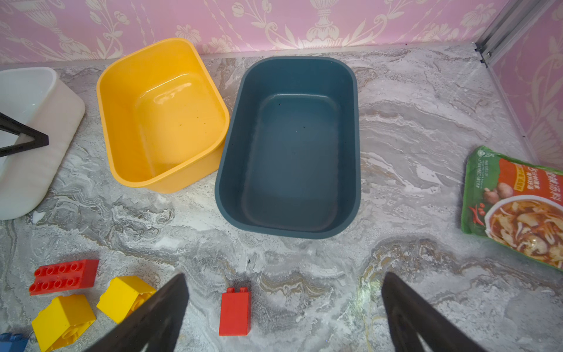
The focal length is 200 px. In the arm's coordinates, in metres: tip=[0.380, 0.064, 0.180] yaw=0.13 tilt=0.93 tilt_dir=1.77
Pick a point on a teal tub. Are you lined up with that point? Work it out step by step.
Teal tub: pixel (357, 137)
Spot straight below the gripper: (293, 279)
Gap right in the image ≈ 0.082 m
Gap up in the image ≈ 0.142 m
Image right, in the arm's axes = (cos(yaw), sin(yaw)) = (cos(0.13), sin(0.13)) = (0.992, 0.130)
Image up, in the arm's axes = (-sin(yaw), cos(yaw)) = (-0.130, 0.992)
Move = gap right × image right + gap up × image up = 0.082 × (0.992, 0.130) + 0.142 × (-0.130, 0.992) = (0.063, 0.152) m
New position = tip + move = (0.380, 0.064) + (0.063, 0.152) = (0.443, 0.216) m
Distance to move = √(0.063² + 0.152²) = 0.165 m
Lined up (within 0.02 m)? 0.165 ≥ 0.02, so no
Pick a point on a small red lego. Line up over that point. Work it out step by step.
Small red lego: pixel (235, 311)
Spot straight below the gripper: (293, 279)
Gap right in the image ≈ -0.065 m
Gap up in the image ≈ -0.030 m
Image right, in the arm's axes = (cos(yaw), sin(yaw)) = (cos(0.13), sin(0.13)) = (0.992, 0.130)
Image up, in the arm's axes = (-sin(yaw), cos(yaw)) = (-0.130, 0.992)
Move = gap right × image right + gap up × image up = -0.065 × (0.992, 0.130) + (-0.030) × (-0.130, 0.992) = (-0.061, -0.038) m
New position = tip + move = (0.380, 0.064) + (-0.061, -0.038) = (0.319, 0.026) m
Distance to move = √((-0.061)² + (-0.038)²) = 0.072 m
Already lined up (within 0.02 m)? 0.072 ≥ 0.02, so no
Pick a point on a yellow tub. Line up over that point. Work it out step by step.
Yellow tub: pixel (122, 137)
Spot straight below the gripper: (293, 279)
Gap right in the image ≈ -0.250 m
Gap up in the image ≈ 0.179 m
Image right, in the arm's axes = (cos(yaw), sin(yaw)) = (cos(0.13), sin(0.13)) = (0.992, 0.130)
Image up, in the arm's axes = (-sin(yaw), cos(yaw)) = (-0.130, 0.992)
Move = gap right × image right + gap up × image up = -0.250 × (0.992, 0.130) + 0.179 × (-0.130, 0.992) = (-0.271, 0.145) m
New position = tip + move = (0.380, 0.064) + (-0.271, 0.145) = (0.109, 0.209) m
Distance to move = √((-0.271)² + 0.145²) = 0.307 m
Already lined up (within 0.02 m)? 0.307 ≥ 0.02, so no
